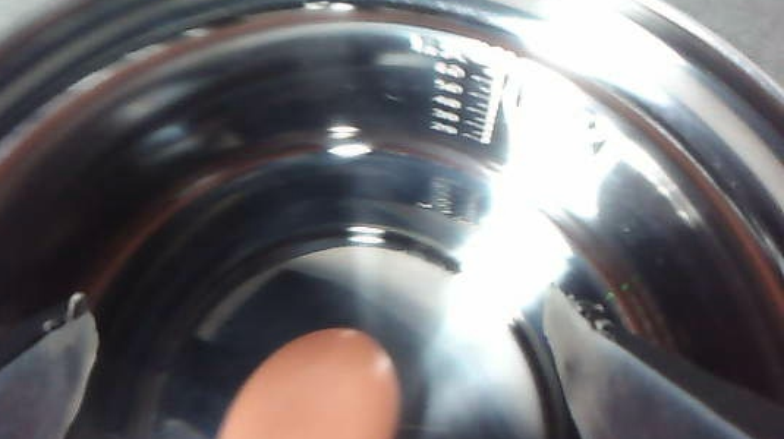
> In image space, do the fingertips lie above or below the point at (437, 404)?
In the image, the fingertips are above the point at (437, 404).
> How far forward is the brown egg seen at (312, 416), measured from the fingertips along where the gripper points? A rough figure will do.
The brown egg seen at (312, 416) is 2 centimetres ahead.
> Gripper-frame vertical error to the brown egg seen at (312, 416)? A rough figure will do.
The up/down offset of the brown egg seen at (312, 416) from the tool axis, in the tool frame, is 4 centimetres down.
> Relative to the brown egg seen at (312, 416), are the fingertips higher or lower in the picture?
The fingertips are higher in the picture.
